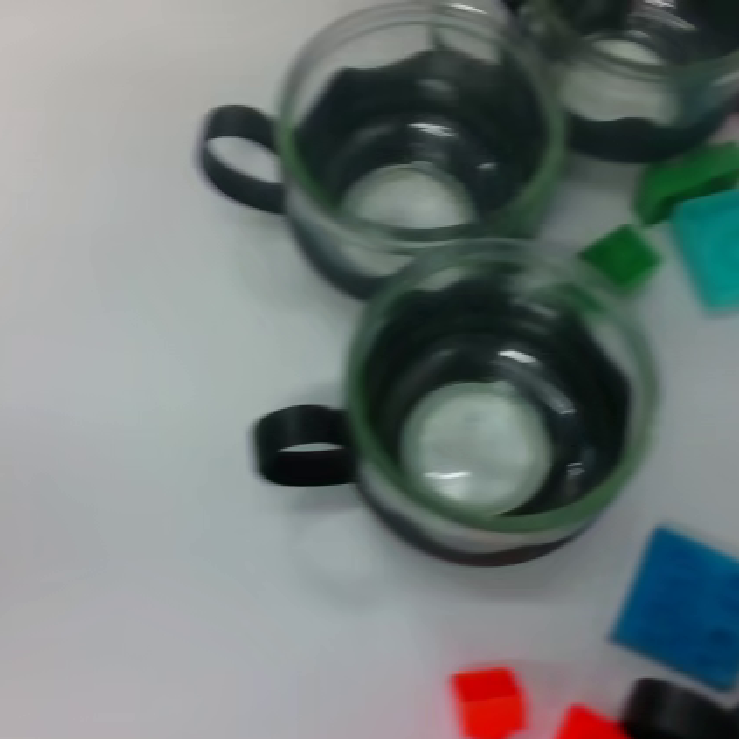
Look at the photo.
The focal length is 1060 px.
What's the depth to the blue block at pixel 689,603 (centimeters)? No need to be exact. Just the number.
27
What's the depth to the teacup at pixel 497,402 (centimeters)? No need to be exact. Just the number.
30
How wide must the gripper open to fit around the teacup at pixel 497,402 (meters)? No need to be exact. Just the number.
0.07
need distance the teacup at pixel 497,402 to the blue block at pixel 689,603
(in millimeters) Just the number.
74
